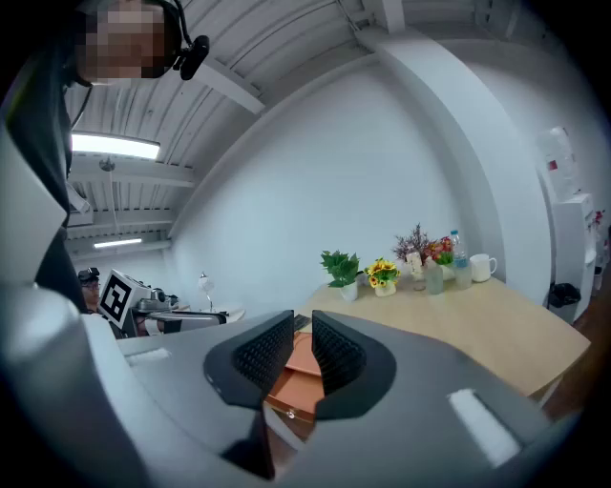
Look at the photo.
distance camera to point (218, 295): 206 cm
depth of point (292, 132): 117 cm
point (399, 132) depth value: 79 cm
point (389, 290)/point (194, 189) closer to camera: Point (389, 290)
distance from camera to point (206, 201): 192 cm
